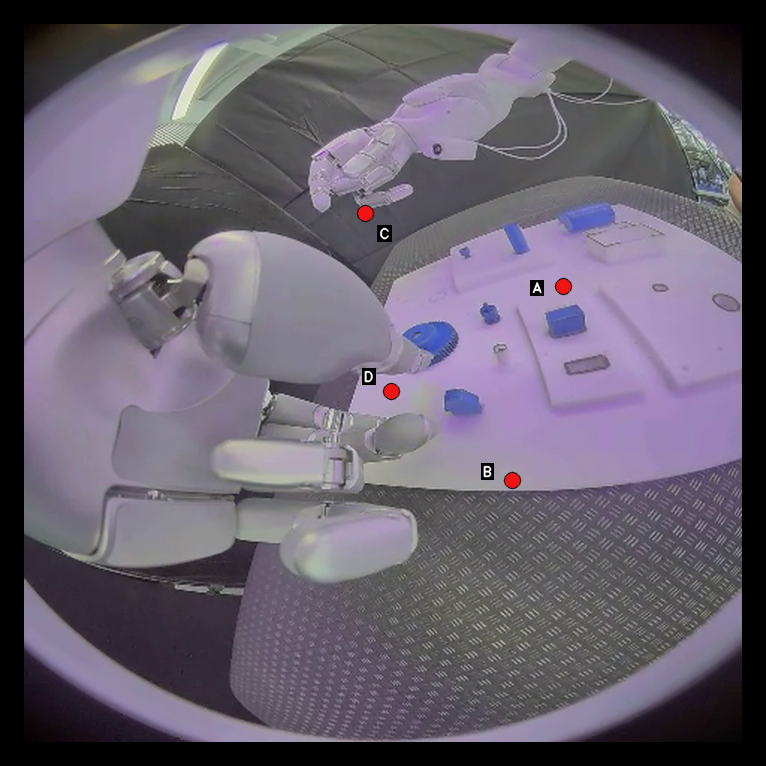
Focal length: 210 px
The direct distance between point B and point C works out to 1280 millimeters.
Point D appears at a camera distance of 204 millimeters.
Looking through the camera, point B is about 107 millimeters away.
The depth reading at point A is 156 millimeters.
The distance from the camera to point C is 872 millimeters.
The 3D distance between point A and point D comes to 179 millimeters.
